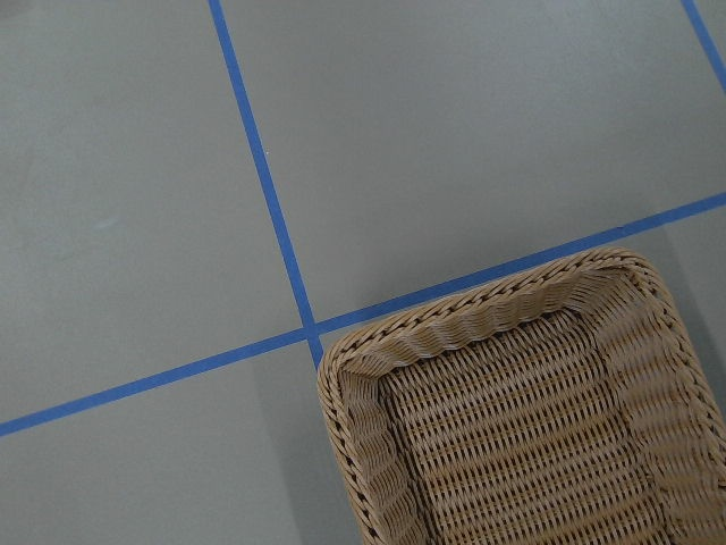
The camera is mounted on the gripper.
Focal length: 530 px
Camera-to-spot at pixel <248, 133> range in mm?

Around 465 mm.

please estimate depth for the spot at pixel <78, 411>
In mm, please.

Roughly 431 mm from the viewpoint.

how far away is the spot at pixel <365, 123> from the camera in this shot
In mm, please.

462 mm.

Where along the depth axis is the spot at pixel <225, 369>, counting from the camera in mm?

Depth: 431 mm.

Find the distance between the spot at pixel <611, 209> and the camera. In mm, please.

About 439 mm from the camera.

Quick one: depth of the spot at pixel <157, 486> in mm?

The spot at pixel <157, 486> sits about 417 mm away.

